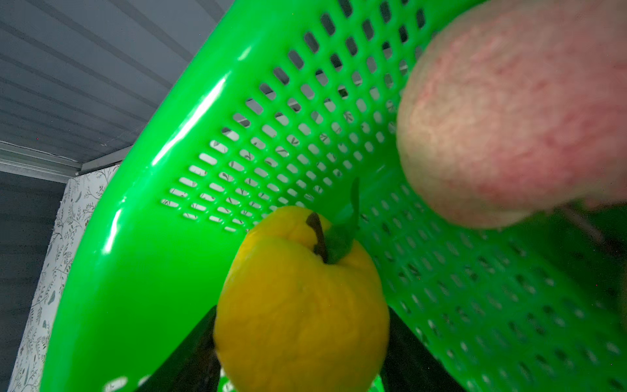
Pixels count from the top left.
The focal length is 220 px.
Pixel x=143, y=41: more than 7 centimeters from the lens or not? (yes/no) Yes
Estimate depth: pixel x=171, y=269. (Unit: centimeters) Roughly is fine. 10 centimeters
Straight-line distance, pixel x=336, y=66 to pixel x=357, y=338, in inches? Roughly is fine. 3 inches
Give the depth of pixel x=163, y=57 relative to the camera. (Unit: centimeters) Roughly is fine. 18 centimeters
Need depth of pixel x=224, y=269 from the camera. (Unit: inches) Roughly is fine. 5 inches
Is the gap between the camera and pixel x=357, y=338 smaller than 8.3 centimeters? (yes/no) Yes
